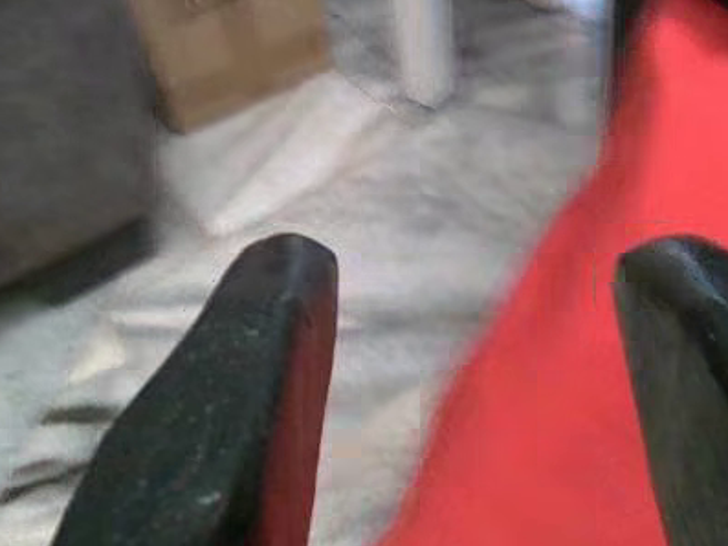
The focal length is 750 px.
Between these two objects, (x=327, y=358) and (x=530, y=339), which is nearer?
(x=327, y=358)

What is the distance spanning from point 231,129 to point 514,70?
362 mm

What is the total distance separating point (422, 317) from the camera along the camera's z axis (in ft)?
2.386

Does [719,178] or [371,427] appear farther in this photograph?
[371,427]

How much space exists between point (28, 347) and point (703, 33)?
714mm

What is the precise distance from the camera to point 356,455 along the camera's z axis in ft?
2.144

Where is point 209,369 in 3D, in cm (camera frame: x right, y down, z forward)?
(-1.4, 0.9, 6.9)

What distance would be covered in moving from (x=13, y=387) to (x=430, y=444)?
1.828ft

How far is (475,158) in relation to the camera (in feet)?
2.762

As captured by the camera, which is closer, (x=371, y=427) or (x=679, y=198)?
(x=679, y=198)

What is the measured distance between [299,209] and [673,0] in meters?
0.579

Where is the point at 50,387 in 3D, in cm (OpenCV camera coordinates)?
(-30.0, 10.9, 75.0)

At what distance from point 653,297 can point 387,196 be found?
2.437ft

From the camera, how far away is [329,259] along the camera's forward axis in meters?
0.099

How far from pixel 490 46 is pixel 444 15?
164 mm

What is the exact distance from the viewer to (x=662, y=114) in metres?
0.265

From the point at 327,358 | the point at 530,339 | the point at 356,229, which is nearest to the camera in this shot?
the point at 327,358

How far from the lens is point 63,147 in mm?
656

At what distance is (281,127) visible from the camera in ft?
2.992

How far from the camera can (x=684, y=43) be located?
0.273 meters

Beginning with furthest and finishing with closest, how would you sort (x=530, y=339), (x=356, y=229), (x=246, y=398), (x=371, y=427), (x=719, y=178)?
(x=356, y=229) → (x=371, y=427) → (x=530, y=339) → (x=719, y=178) → (x=246, y=398)

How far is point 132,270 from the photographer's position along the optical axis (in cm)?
81.7

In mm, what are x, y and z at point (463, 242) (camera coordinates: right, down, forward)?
(104, -32, 774)
